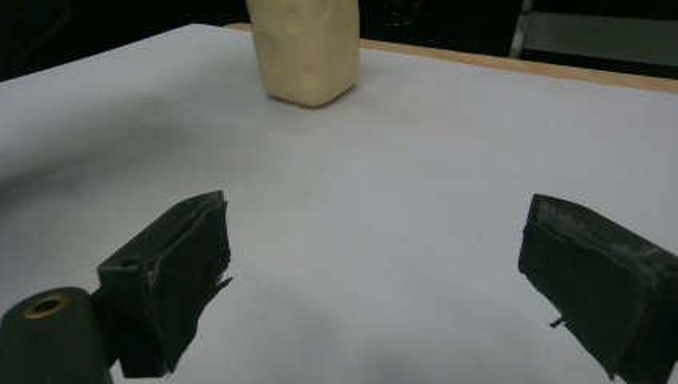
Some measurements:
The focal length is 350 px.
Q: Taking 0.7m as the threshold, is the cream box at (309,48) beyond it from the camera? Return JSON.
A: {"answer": false}
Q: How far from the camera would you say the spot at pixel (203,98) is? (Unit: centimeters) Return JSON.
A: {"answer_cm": 37.5}
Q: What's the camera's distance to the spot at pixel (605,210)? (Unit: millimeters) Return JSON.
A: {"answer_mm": 211}
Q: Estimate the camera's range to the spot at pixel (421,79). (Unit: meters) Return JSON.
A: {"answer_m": 0.381}
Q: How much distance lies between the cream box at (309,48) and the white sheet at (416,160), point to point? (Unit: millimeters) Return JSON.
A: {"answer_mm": 134}
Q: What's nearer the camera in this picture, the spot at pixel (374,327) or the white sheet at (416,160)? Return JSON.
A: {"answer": "spot at pixel (374,327)"}
